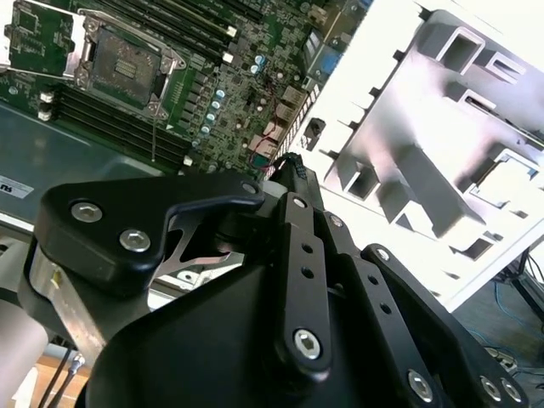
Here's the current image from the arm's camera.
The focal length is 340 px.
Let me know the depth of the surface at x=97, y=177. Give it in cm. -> Roughly 32.7 cm from the viewpoint.
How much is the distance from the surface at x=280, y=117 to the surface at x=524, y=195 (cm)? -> 31.4 cm
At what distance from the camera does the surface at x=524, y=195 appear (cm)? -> The camera is 40.1 cm from the surface at x=524, y=195.
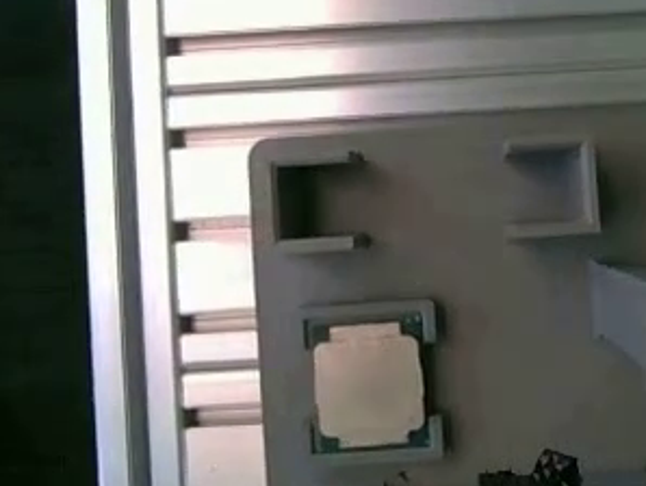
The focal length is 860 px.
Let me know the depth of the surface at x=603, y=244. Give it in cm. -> Roughly 35.4 cm from the viewpoint.
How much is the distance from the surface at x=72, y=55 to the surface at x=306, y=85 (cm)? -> 97.9 cm
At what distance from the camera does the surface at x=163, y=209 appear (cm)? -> The camera is 38.6 cm from the surface at x=163, y=209.
